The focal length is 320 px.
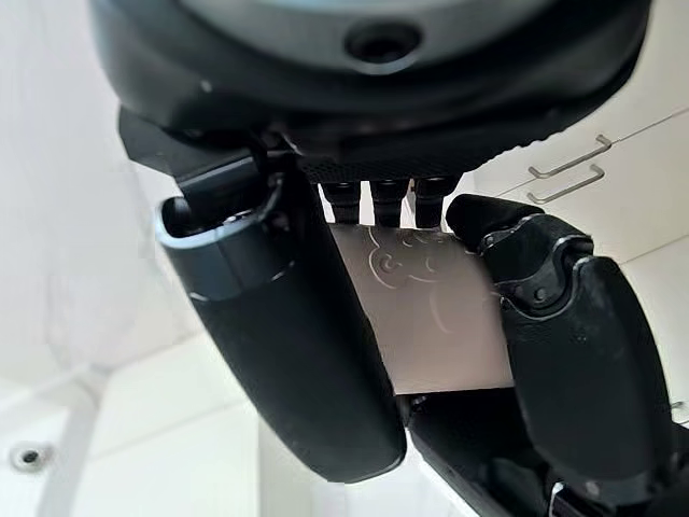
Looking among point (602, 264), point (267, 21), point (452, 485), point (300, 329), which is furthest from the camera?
point (452, 485)

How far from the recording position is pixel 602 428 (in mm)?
101

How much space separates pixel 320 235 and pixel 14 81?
2.747ft

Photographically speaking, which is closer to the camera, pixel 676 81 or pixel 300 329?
pixel 300 329

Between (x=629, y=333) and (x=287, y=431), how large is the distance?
0.104 m

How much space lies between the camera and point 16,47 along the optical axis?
533mm

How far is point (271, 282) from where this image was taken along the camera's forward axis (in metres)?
0.060

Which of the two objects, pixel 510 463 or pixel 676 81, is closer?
pixel 510 463

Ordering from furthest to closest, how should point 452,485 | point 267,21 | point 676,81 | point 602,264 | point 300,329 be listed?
point 676,81 > point 452,485 > point 602,264 > point 300,329 > point 267,21

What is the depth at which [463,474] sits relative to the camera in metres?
0.135

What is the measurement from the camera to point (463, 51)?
0.138 feet

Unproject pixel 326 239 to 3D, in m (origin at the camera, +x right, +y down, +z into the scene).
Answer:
(-0.003, -0.006, 0.067)

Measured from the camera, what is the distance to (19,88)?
0.575 m

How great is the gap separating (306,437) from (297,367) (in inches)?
0.77

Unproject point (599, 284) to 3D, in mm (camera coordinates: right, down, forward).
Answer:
(79, 5, 100)

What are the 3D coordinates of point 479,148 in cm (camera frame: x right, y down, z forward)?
(2.4, -2.1, 5.8)

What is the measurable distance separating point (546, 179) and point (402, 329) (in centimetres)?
62.5

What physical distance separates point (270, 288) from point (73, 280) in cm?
109.2

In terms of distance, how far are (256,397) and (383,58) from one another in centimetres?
6.7

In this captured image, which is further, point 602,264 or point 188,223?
point 602,264

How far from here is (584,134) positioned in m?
0.545

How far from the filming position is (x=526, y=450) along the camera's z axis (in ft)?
0.410

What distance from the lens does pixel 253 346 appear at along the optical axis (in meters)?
0.064
